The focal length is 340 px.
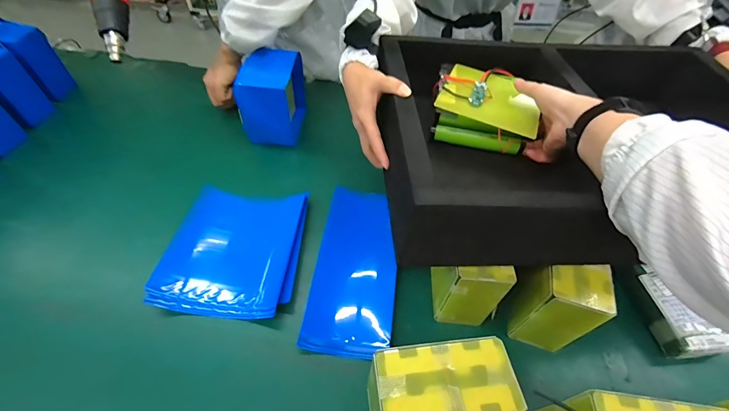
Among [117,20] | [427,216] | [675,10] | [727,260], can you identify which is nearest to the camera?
[727,260]

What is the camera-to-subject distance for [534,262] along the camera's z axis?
0.42m

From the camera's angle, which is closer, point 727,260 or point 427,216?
point 727,260

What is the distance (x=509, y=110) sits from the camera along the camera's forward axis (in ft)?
1.57

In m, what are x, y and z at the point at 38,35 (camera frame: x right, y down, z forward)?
(-0.744, -0.388, 0.771)

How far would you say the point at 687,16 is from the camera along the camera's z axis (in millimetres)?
595

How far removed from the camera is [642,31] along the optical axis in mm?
641

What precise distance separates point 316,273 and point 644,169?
1.423ft

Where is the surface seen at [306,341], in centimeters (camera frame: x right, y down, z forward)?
(-8.2, 19.2, 47.7)

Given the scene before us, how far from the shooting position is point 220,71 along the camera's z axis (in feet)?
2.41

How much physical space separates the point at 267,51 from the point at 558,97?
55.9 centimetres

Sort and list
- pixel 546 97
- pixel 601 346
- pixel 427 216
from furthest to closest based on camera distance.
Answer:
pixel 601 346
pixel 546 97
pixel 427 216

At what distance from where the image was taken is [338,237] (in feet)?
1.93

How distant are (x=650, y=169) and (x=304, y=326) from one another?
17.03 inches

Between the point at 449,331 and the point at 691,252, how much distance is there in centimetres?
35.1

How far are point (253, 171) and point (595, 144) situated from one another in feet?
2.11

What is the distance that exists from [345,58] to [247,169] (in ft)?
1.27

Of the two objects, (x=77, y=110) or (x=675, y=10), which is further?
(x=77, y=110)

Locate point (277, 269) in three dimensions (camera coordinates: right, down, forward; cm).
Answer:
(-13.9, 10.2, 54.0)

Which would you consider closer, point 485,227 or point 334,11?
point 485,227

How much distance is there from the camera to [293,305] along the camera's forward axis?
541mm

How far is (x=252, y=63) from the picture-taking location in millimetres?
690

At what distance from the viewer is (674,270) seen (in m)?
0.25
